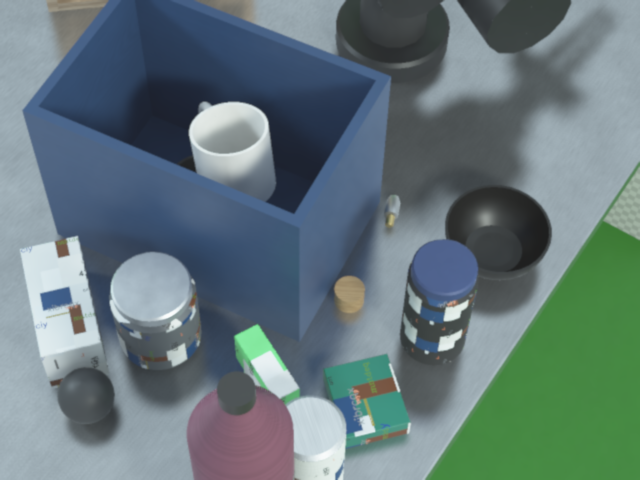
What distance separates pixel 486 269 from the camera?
143.5 centimetres

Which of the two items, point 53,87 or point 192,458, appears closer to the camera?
point 192,458

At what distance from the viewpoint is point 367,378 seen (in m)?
1.338

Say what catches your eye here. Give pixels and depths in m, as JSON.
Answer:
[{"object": "box", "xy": [63, 309], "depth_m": 1.325}]

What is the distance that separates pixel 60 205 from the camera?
4.586 feet

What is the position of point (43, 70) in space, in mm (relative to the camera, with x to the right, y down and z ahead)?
(-332, -204, 1584)

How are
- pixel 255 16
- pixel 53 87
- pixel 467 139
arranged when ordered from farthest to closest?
pixel 255 16
pixel 467 139
pixel 53 87

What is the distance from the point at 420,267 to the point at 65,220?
0.404 metres

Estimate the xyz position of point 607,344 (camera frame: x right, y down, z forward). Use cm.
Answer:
(49.8, 18.1, 228.4)

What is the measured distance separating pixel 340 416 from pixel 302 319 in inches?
6.83

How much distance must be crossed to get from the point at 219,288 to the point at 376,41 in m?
0.383

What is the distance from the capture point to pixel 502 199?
145.6cm

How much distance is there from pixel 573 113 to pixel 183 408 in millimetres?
584

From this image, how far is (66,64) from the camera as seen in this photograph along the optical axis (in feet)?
4.280

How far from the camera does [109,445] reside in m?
1.323

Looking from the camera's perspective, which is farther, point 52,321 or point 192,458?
point 52,321

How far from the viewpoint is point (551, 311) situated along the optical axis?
2.319m

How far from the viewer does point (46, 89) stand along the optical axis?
1287 millimetres
